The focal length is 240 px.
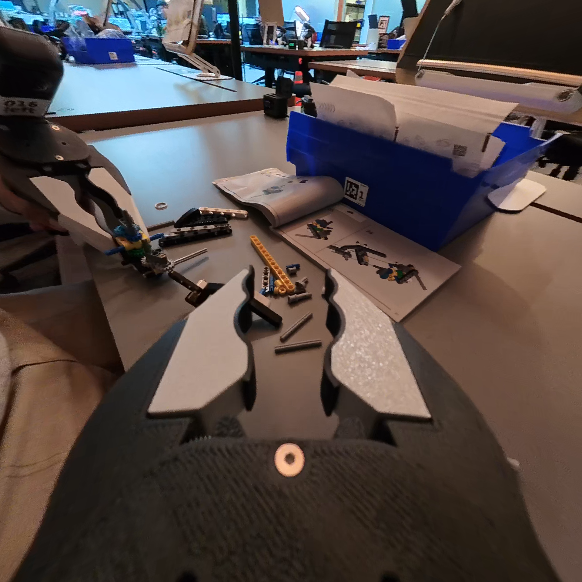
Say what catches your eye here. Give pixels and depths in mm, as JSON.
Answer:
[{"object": "grey table", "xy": [472, 362], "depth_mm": 197}, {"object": "open instruction booklet", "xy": [362, 261], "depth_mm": 278}]

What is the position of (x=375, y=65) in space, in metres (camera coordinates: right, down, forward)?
(0.659, -1.768, 1.913)

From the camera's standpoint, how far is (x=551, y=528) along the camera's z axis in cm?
13.0

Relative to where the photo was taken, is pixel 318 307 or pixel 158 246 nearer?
pixel 318 307

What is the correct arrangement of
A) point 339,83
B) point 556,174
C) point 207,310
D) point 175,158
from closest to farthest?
point 207,310 < point 339,83 < point 175,158 < point 556,174

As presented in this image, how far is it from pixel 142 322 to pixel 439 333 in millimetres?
263

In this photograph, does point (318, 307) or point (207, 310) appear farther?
point (318, 307)

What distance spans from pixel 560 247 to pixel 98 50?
2184 mm

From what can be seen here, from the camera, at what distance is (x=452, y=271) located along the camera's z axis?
268 millimetres

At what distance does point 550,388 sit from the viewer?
0.184 metres

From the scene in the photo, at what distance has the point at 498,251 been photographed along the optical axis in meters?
0.304

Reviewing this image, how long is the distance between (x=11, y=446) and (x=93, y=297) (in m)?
0.182

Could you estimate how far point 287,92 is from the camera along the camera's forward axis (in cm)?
73.0

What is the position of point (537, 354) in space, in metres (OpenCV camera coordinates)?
(0.206, 0.053, 0.204)

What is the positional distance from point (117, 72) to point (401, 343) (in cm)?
172.5

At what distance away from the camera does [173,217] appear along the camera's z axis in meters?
0.338

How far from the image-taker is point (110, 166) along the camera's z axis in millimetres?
279

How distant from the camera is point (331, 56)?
224.4 cm
